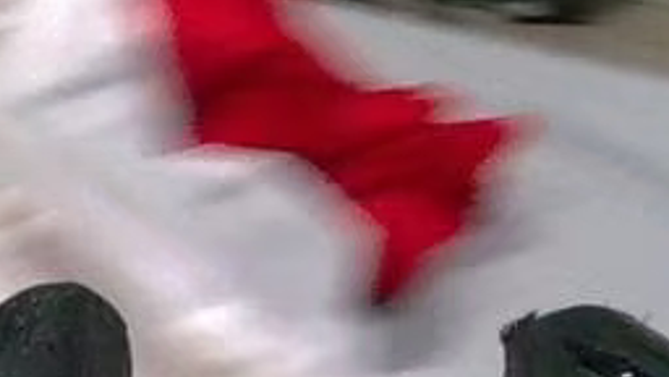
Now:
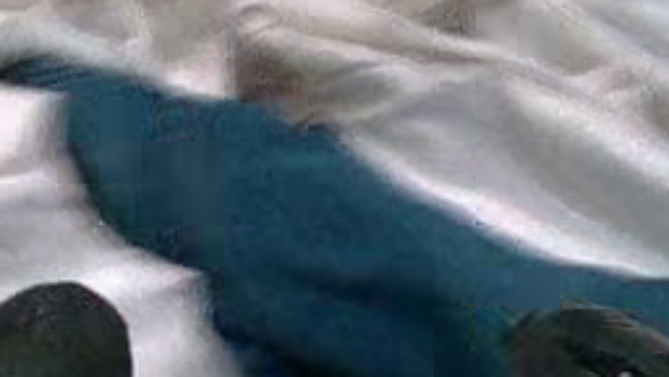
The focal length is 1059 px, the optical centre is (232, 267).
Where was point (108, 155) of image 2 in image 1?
out of view
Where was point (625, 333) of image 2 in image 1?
on the gripper
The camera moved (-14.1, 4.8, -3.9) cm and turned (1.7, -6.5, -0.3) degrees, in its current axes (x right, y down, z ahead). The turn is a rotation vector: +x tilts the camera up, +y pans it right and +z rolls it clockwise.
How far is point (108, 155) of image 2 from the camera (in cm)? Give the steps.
Same point in image 1: out of view, so can't triangulate
Depth ≈ 26.1 cm
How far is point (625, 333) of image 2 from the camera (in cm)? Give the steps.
Same point in image 1: it moves with the camera, so can't triangulate
Depth ≈ 8.5 cm
